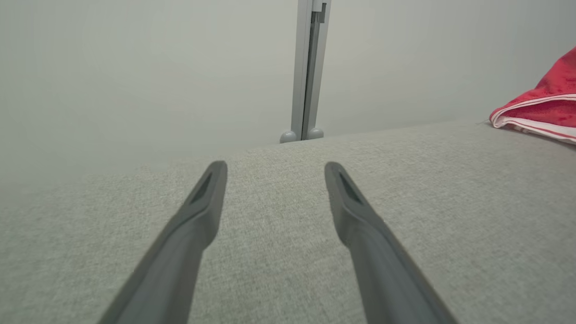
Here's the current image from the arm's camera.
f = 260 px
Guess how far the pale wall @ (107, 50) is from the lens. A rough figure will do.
40 cm.
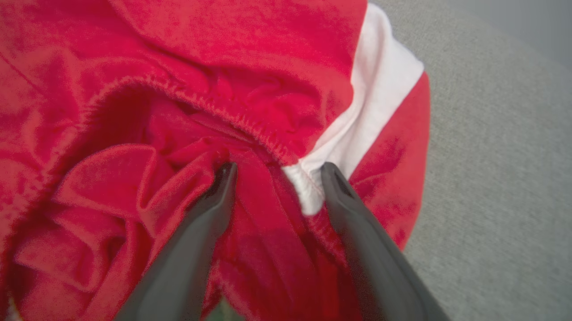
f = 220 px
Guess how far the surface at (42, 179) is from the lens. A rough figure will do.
8 cm.
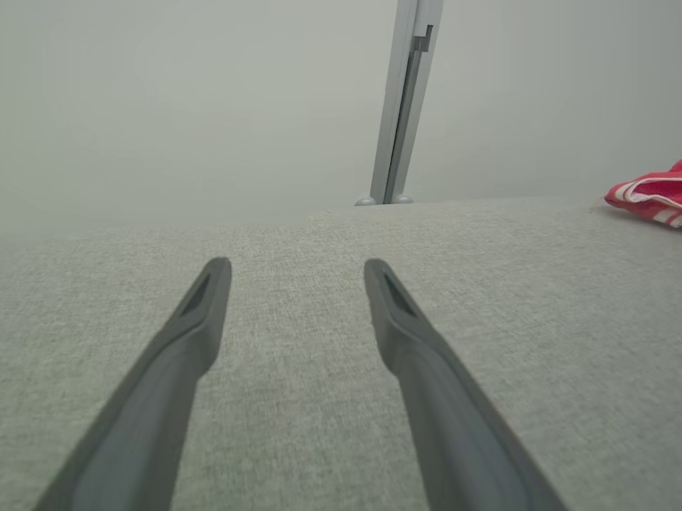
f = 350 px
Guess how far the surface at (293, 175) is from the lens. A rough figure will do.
55 cm.
